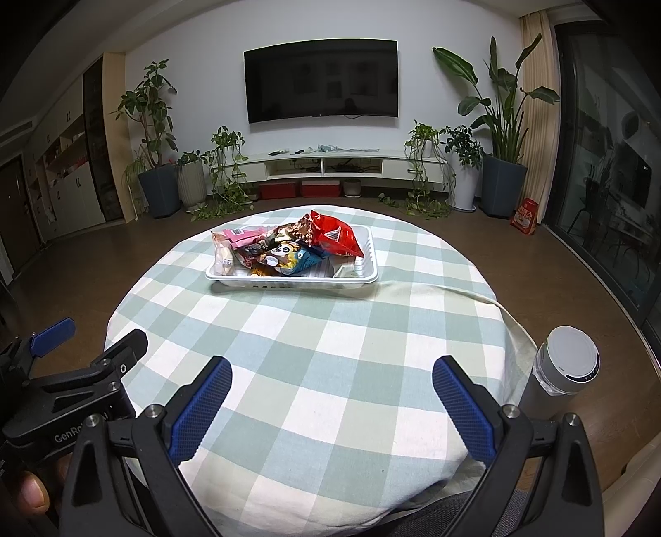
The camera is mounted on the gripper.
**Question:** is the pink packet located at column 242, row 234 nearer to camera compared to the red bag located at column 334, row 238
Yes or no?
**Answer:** No

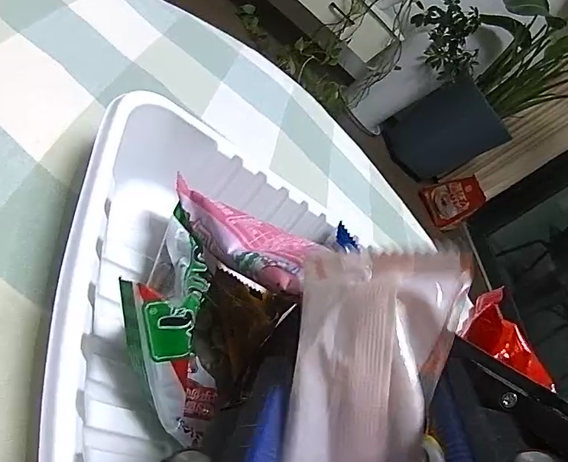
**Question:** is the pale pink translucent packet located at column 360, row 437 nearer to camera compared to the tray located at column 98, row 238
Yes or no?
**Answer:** Yes

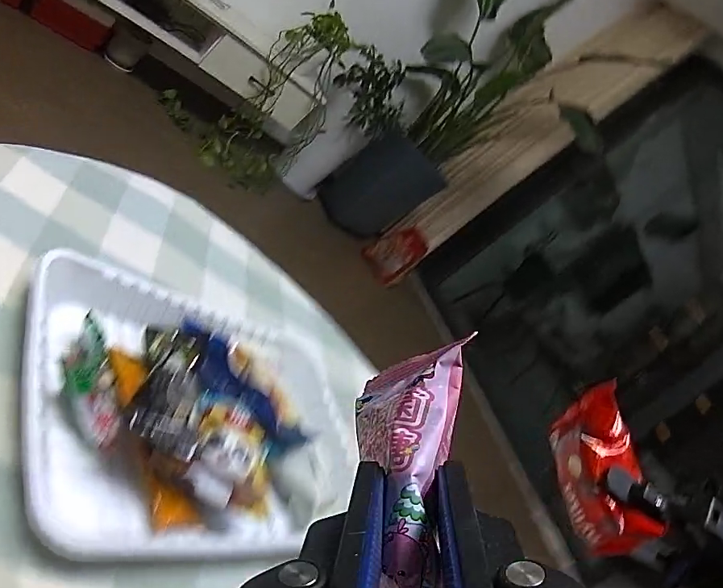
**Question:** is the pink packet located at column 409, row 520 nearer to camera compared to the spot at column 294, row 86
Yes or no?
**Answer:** Yes

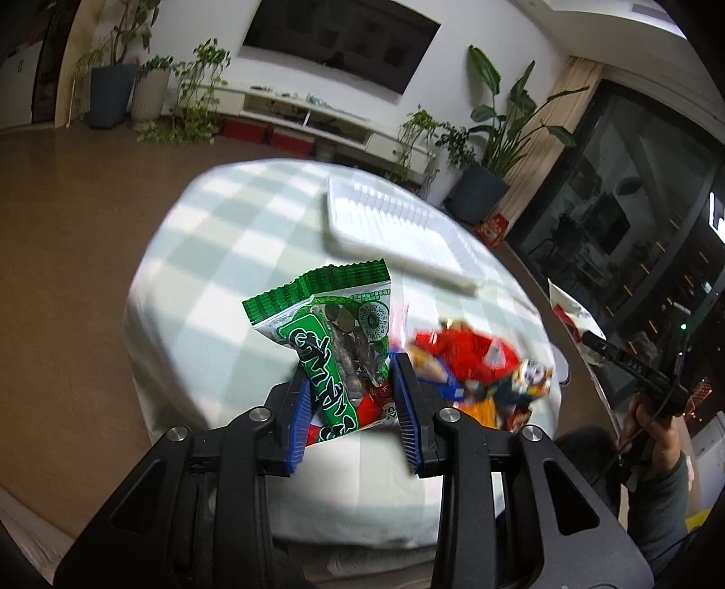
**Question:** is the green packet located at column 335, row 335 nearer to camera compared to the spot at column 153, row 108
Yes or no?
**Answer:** Yes

